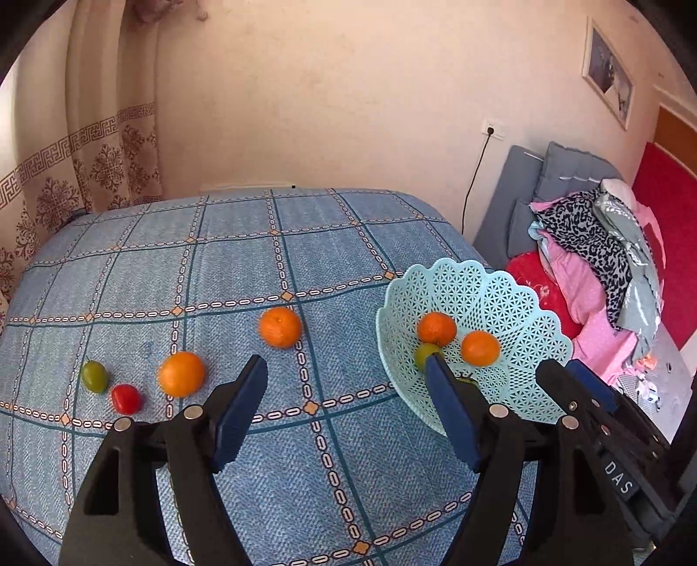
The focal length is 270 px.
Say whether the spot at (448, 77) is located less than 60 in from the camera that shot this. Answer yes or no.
Yes

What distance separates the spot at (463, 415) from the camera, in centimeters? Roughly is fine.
About 7 cm

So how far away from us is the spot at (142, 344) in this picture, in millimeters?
About 211 mm

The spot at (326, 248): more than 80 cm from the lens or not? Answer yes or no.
No

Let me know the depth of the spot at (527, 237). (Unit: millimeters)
About 1195 mm

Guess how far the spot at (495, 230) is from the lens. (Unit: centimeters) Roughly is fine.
About 137 cm

